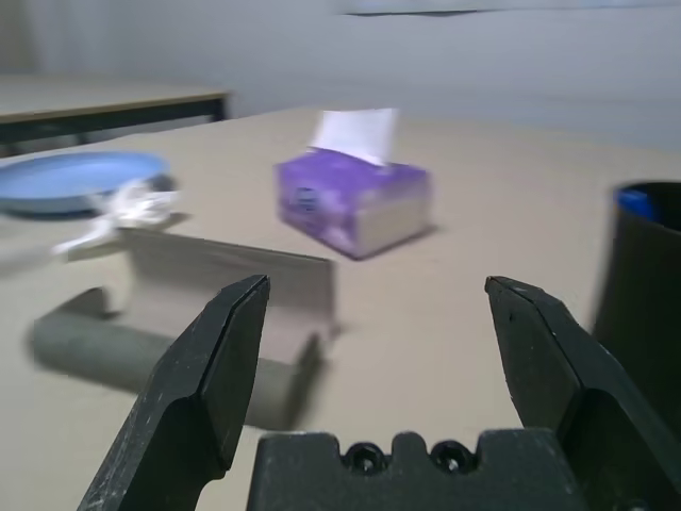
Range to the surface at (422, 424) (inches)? 8.1 in
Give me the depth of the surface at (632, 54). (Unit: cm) 114.9 cm
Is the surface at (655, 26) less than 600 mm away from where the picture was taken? nope
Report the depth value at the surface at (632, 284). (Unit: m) 0.158 m
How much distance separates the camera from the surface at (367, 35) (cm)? 154.6 cm
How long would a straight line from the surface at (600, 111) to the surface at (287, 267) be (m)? 1.337 m
